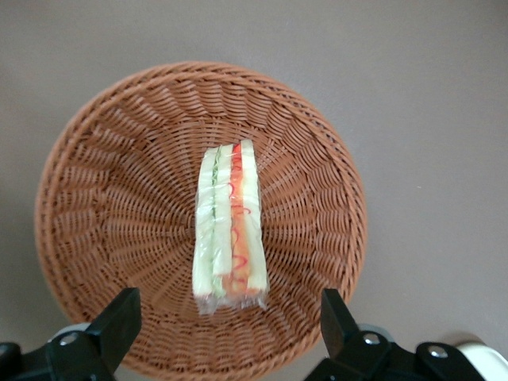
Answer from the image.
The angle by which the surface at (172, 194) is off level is 2°.
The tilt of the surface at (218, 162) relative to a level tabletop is 58°.
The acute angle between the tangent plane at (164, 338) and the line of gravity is 35°.
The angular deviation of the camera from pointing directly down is 6°.
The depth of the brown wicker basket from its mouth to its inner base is 0.049 m.
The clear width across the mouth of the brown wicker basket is 0.272 m.
